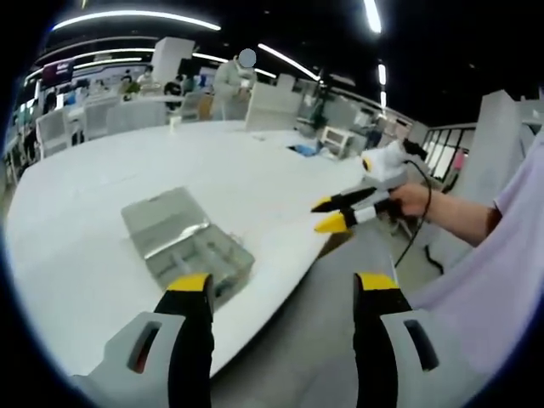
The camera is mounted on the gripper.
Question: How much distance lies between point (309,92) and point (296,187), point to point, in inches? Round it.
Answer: roughly 196 inches

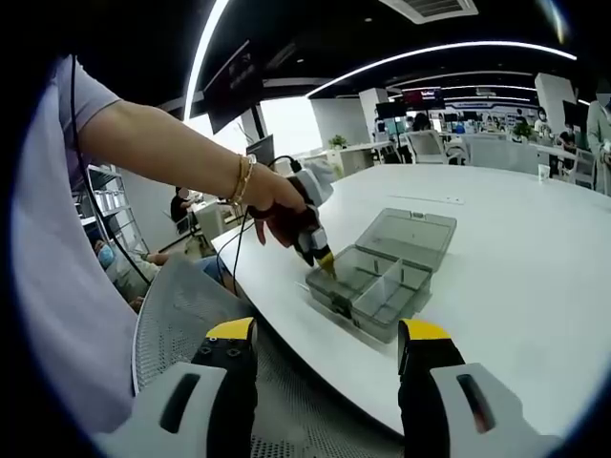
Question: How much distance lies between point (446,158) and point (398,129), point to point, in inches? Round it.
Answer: roughly 89 inches

